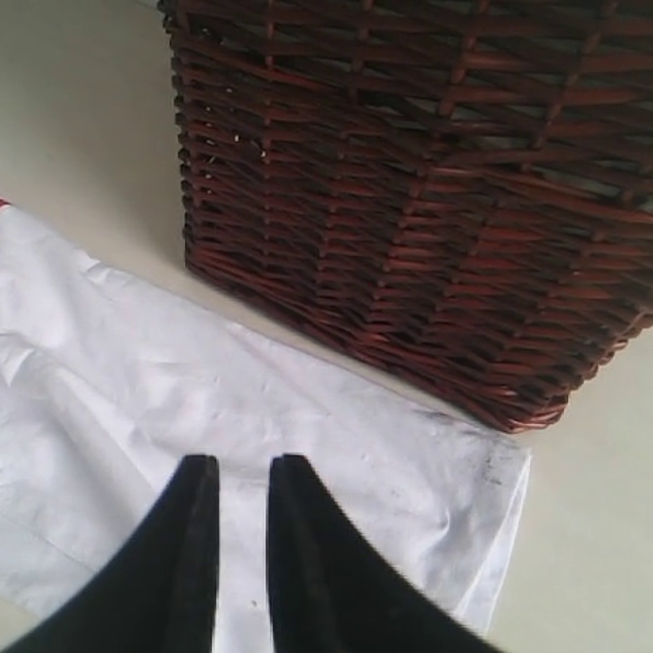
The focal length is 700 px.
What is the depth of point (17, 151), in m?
0.59
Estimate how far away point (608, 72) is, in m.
0.24
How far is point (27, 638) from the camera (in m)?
0.07
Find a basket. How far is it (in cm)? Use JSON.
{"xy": [441, 184], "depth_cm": 32.0}
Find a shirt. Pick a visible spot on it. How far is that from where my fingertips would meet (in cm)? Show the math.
Where the fingertips would meet: at (249, 506), depth ≈ 12.0 cm
Shirt: at (74, 368), depth ≈ 46.9 cm
Ahead = object depth − fingertip depth = 46.9 − 12.0 = 34.9 cm
Right of the fingertips ≈ -11.4 cm
Down from the fingertips ≈ 0.5 cm
Distance = √(ahead² + right² + down²) = √(34.9² + (-11.4)² + 0.5²) = 36.7 cm
